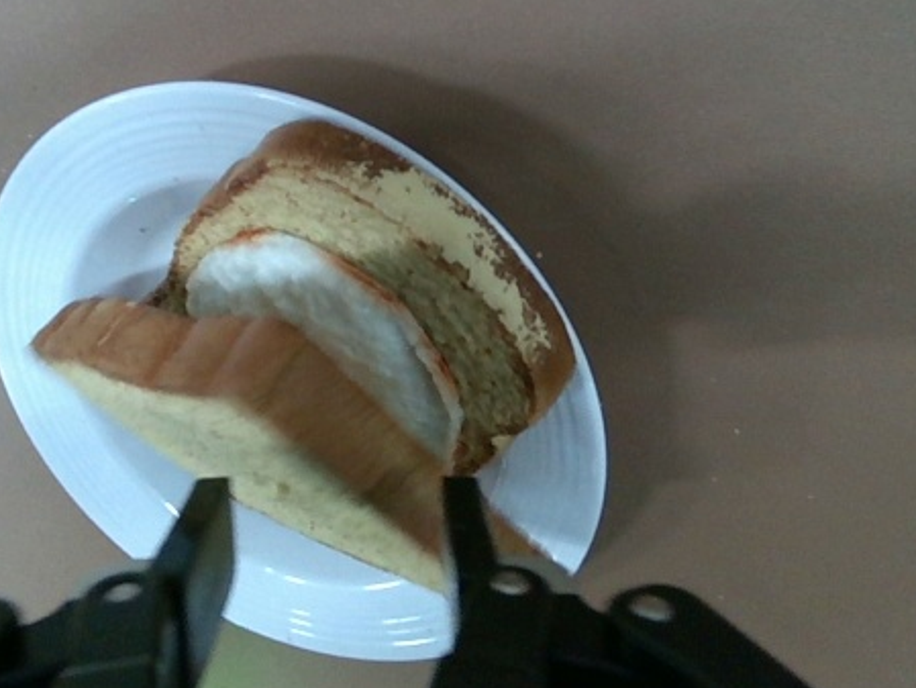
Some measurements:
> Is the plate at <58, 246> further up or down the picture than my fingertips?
up
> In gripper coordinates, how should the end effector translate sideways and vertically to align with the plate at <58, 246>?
left by 95mm; up by 43mm
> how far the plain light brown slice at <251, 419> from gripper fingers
30mm
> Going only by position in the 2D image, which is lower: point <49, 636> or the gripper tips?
point <49, 636>
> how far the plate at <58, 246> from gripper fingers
142mm
